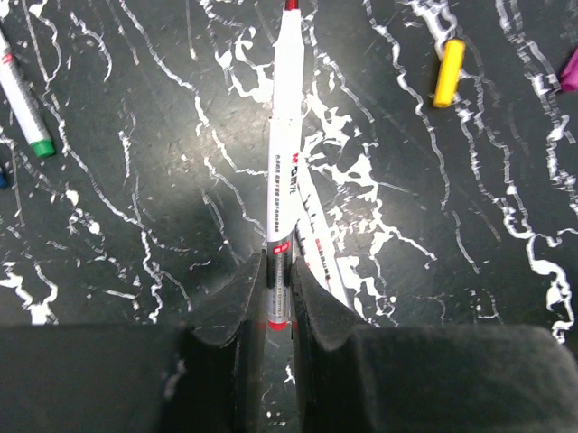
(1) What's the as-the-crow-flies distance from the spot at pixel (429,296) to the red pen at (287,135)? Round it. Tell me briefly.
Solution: Around 21 cm.
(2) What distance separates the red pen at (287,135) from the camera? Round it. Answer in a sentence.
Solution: I'd estimate 11 cm.
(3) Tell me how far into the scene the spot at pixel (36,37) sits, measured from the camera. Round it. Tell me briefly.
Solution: Around 20 cm.
